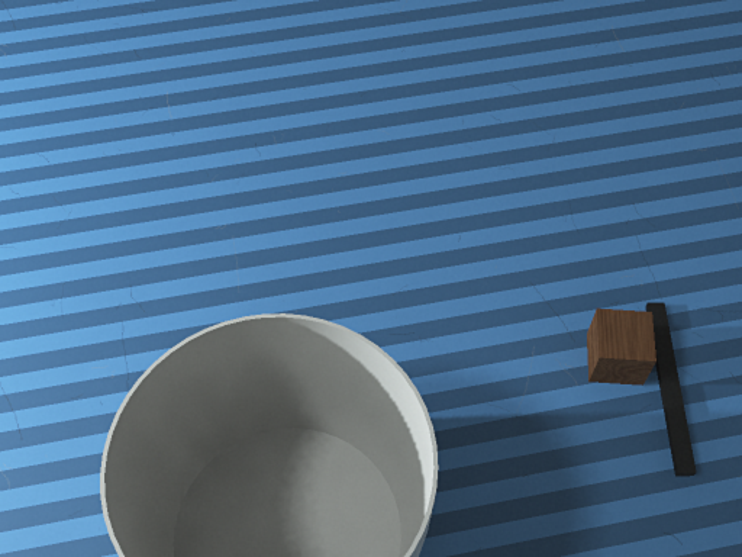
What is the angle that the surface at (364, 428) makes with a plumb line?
11°.
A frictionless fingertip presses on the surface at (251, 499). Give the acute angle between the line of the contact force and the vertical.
0°.
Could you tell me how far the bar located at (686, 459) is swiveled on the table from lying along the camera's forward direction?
1°.
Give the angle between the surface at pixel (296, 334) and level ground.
89°.
